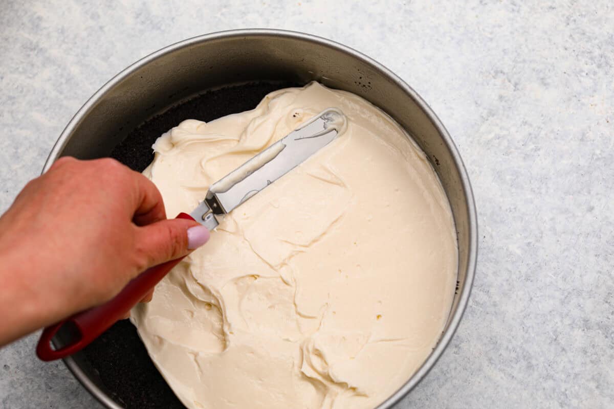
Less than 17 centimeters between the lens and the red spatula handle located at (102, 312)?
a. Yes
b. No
b

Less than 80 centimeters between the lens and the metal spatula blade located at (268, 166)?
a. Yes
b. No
a

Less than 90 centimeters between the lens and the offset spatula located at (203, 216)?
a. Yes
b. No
a

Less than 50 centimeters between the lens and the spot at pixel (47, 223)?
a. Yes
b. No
a

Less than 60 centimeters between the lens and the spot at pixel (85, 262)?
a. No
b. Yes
b

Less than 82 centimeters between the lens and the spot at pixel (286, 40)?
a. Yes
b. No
a

